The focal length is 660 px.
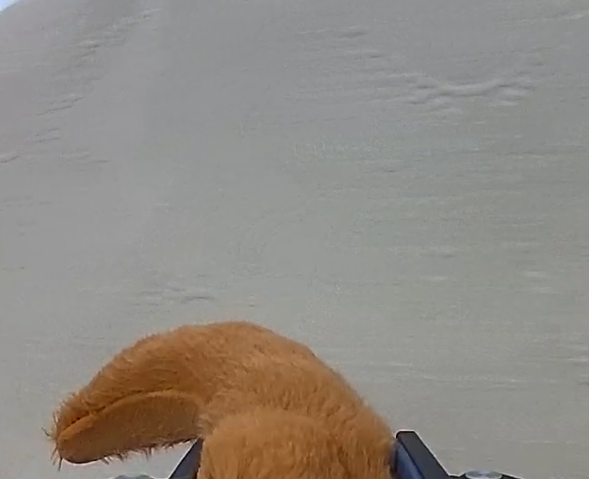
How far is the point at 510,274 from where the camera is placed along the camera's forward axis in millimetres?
338

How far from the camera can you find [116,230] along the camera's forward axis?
46.2 centimetres

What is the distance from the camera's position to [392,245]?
36.9 centimetres

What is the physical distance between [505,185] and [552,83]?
59mm

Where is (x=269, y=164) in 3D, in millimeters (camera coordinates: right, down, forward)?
(-15, -45, 404)

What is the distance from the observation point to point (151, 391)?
154 millimetres

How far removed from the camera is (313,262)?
15.41 inches

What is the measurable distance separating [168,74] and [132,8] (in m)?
0.065

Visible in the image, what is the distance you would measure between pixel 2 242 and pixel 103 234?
0.375ft

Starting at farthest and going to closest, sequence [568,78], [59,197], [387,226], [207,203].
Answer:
[59,197] → [207,203] → [387,226] → [568,78]

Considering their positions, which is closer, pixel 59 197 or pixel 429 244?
pixel 429 244

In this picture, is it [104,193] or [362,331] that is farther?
[104,193]

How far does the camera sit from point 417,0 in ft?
1.173

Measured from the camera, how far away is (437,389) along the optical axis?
0.358 m

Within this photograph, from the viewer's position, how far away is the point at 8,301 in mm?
519

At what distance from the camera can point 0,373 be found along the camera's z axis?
1.738ft

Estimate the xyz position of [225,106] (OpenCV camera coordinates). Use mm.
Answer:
(-43, -83, 418)

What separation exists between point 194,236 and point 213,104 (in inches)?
3.35

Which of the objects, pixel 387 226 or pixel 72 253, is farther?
pixel 72 253

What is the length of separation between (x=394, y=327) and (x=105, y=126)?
0.248 m

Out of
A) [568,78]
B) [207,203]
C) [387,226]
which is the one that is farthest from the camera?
[207,203]

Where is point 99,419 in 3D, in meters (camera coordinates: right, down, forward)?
(-0.048, 0.044, 0.159)

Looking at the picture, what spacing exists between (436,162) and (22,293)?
341 mm
